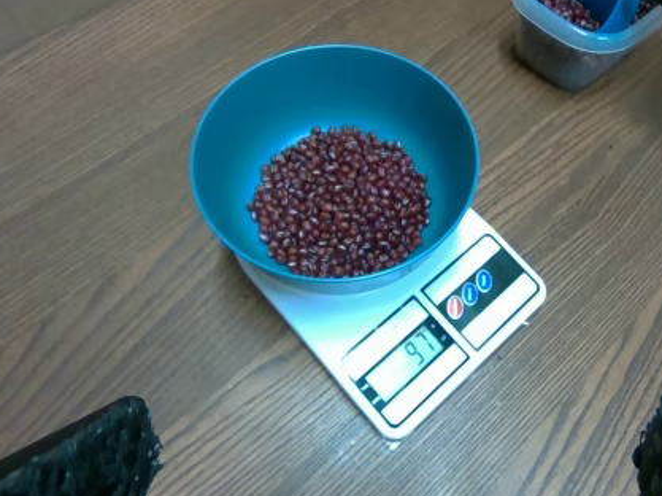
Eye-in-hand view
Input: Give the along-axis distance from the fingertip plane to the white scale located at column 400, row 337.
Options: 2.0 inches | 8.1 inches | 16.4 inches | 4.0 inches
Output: 8.1 inches
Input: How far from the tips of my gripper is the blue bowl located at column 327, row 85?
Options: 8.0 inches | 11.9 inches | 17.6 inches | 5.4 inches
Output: 11.9 inches
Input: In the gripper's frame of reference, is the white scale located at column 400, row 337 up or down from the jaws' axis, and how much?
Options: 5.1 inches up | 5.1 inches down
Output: 5.1 inches down
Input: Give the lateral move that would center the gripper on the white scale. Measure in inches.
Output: 0.2 inches to the left.
